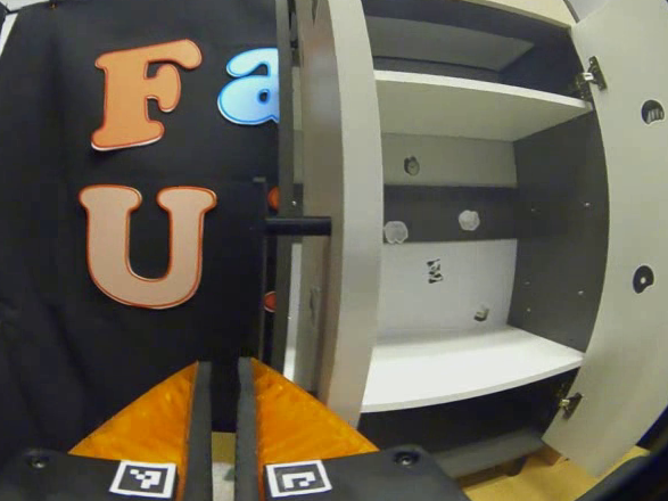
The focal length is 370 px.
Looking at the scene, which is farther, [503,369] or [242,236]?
[242,236]

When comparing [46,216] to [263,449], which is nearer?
[263,449]

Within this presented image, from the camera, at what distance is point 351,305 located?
130 millimetres

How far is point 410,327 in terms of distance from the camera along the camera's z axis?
783 mm

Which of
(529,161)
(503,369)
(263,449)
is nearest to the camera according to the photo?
(263,449)

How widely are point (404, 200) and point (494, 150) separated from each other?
0.256m

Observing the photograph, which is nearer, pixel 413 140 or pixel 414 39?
pixel 414 39

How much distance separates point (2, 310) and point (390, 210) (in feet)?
2.954

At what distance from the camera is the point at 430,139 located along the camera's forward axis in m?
0.709

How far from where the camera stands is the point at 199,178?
72.5 centimetres

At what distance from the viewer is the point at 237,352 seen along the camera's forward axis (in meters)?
0.807

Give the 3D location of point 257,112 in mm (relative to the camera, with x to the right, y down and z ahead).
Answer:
(-160, -351, 747)

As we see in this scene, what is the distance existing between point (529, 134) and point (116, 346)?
1.099 metres

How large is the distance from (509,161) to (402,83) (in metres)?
0.468

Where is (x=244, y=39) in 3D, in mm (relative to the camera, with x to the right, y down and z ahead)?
(-189, -587, 736)

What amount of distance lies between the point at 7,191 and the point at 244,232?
1.849 ft

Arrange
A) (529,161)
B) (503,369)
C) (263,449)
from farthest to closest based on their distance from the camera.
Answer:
(529,161) > (503,369) > (263,449)

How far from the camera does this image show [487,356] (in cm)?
60.1

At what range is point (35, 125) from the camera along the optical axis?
587mm

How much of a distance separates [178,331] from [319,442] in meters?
0.780

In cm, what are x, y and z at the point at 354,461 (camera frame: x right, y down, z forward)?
(1.1, 6.3, 8.1)

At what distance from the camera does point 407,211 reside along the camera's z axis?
2.403ft

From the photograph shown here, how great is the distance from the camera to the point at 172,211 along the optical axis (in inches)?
28.19
